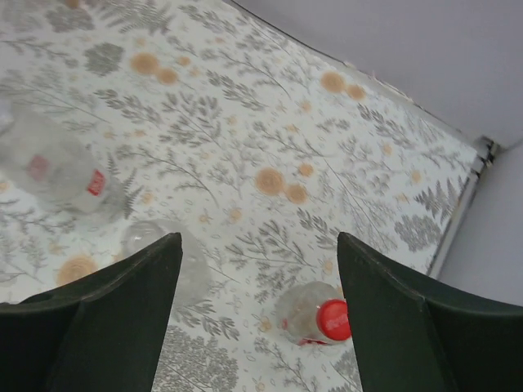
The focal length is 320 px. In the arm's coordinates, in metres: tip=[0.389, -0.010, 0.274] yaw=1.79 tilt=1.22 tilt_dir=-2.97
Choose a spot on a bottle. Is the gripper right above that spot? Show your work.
Bottle: pixel (42, 158)
Spot straight below the gripper: (235, 286)
Error right in the image ≈ -0.160 m
Error up in the image ≈ 0.081 m
Image right, in the arm's axes = (cos(yaw), sin(yaw)) = (cos(1.79), sin(1.79)) = (-0.217, 0.976)
Image up, in the arm's axes = (-sin(yaw), cos(yaw)) = (-0.976, -0.217)
Move = error right × image right + error up × image up = -0.160 × (-0.217, 0.976) + 0.081 × (-0.976, -0.217) = (-0.044, -0.174) m
Goal = tip + move = (0.389, -0.010) + (-0.044, -0.174) = (0.345, -0.184) m
Distance to move = √((-0.044)² + (-0.174)²) = 0.179 m
Lined up (within 0.02 m)? 0.179 ≥ 0.02, so no
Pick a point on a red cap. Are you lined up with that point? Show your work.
Red cap: pixel (333, 314)
Spot straight below the gripper: (235, 286)
Error right in the image ≈ 0.070 m
Error up in the image ≈ -0.033 m
Image right, in the arm's axes = (cos(yaw), sin(yaw)) = (cos(1.79), sin(1.79)) = (-0.217, 0.976)
Image up, in the arm's axes = (-sin(yaw), cos(yaw)) = (-0.976, -0.217)
Move = error right × image right + error up × image up = 0.070 × (-0.217, 0.976) + (-0.033) × (-0.976, -0.217) = (0.017, 0.075) m
Goal = tip + move = (0.389, -0.010) + (0.017, 0.075) = (0.406, 0.065) m
Distance to move = √(0.017² + 0.075²) = 0.077 m
Lined up (within 0.02 m)? 0.077 ≥ 0.02, so no
